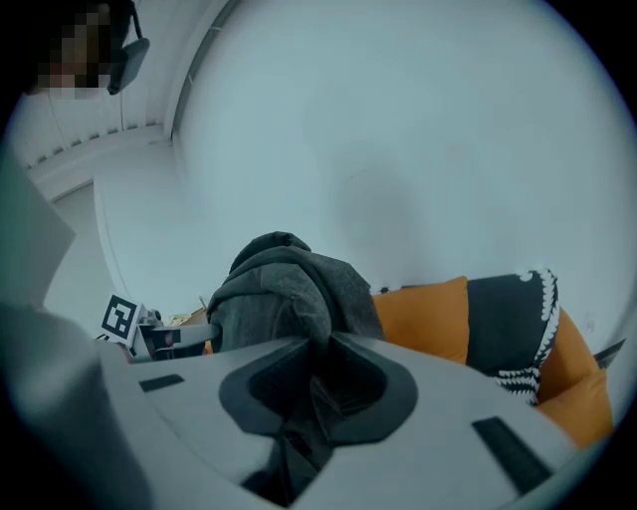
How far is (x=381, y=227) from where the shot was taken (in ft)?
1.327

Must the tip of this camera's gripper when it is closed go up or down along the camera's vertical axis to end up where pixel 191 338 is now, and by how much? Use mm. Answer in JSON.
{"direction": "down", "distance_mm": 62}

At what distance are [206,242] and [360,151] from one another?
147.9cm

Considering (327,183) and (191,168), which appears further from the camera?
(191,168)

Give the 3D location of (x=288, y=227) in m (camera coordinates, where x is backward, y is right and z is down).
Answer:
(-0.608, -0.134, -0.116)

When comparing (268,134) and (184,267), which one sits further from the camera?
(184,267)

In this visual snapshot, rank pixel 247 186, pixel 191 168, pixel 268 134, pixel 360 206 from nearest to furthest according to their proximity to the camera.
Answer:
pixel 360 206 < pixel 268 134 < pixel 247 186 < pixel 191 168

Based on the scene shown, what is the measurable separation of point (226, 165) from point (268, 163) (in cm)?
37.2

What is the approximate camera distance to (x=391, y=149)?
311 millimetres

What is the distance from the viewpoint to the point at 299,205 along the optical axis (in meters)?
0.536

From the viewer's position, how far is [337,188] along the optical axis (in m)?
0.432

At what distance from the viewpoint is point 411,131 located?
266 millimetres

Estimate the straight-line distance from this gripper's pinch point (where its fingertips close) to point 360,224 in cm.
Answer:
38.2

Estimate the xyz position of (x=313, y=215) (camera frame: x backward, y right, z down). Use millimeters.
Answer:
(-519, -26, -141)

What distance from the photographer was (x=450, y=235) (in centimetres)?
30.6

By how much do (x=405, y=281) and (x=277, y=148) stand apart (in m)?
0.641

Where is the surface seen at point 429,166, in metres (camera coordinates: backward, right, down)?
(-0.279, 0.257, -0.210)

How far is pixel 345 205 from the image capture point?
0.439 m

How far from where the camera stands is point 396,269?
41.9 centimetres

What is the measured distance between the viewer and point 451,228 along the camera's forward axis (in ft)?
0.982

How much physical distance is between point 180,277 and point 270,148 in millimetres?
1426

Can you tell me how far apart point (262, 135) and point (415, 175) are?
1.915 feet

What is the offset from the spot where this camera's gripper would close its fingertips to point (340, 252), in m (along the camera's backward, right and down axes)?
(-0.408, 0.078, -0.064)

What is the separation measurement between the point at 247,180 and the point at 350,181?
0.518 metres

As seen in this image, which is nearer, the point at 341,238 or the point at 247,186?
the point at 341,238

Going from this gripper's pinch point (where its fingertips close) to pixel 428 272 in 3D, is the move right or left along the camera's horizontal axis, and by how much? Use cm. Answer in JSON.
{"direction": "right", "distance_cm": 30.9}

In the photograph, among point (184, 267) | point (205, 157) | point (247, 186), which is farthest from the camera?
point (184, 267)
